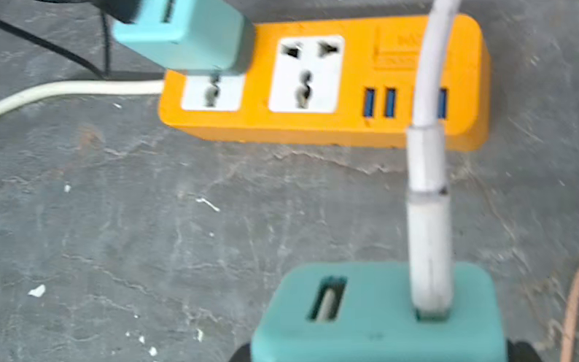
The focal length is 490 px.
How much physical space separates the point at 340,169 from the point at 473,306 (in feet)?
0.53

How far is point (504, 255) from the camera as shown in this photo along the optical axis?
0.648 feet

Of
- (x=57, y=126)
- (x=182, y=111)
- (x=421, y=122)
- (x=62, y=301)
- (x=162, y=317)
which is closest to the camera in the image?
(x=421, y=122)

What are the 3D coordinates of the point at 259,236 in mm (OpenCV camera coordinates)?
(-12, 23, 256)

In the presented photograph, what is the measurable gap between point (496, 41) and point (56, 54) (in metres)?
0.29

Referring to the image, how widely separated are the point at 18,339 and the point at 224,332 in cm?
13.3

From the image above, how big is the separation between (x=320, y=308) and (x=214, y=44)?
152 millimetres

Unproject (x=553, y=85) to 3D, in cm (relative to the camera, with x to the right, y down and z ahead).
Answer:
(11.5, -3.8, 19.3)

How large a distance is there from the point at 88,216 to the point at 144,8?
14.2 cm

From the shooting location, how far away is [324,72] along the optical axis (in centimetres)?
21.6

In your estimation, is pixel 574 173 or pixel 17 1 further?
pixel 17 1

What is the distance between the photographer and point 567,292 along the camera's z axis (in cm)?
18.4

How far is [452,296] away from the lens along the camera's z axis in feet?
0.26

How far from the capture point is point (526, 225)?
0.637 feet

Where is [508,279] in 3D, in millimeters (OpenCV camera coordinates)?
(90, 37, 196)

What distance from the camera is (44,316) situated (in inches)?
12.45

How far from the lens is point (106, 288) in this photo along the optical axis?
0.30 m

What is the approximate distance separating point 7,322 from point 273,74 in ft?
0.69

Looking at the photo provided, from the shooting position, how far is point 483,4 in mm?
212

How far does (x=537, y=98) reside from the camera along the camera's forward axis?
0.20 metres

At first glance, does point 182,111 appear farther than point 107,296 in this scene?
No

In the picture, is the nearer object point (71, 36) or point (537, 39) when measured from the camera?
point (537, 39)

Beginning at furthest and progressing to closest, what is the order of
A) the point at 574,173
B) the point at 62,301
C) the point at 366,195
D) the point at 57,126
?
the point at 57,126
the point at 62,301
the point at 366,195
the point at 574,173
